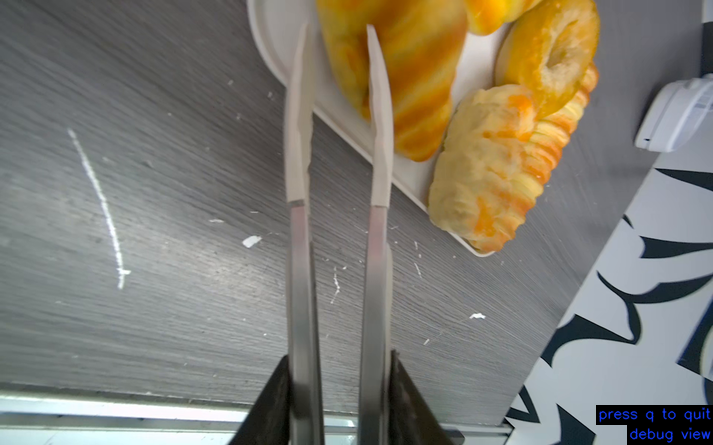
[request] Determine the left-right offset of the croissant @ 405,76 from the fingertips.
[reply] Just about 0.036 m to the right.
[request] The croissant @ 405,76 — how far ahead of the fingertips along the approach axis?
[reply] 0.090 m.
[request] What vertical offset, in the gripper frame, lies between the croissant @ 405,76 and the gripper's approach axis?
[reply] 0.094 m up in the wrist view.
